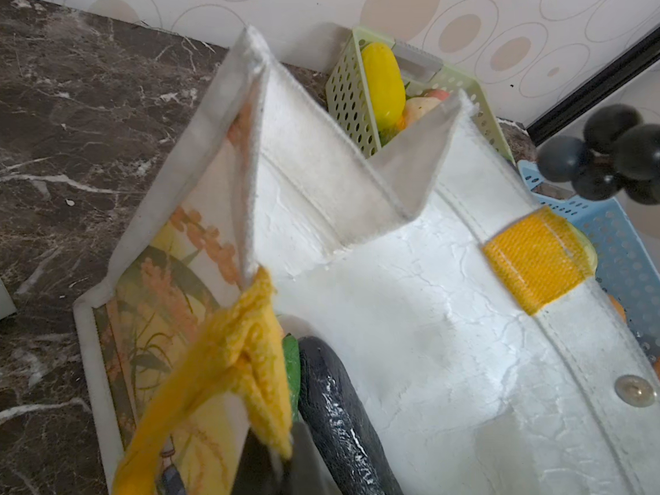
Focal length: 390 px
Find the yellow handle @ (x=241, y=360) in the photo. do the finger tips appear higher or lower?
lower
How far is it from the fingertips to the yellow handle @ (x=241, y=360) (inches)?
1.2
